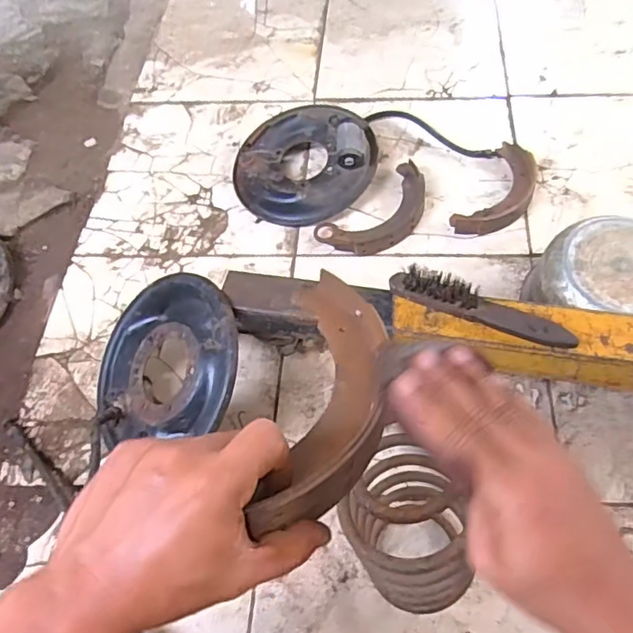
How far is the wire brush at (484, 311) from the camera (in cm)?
67.4
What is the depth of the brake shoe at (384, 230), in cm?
97.8
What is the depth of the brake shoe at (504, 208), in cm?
98.1
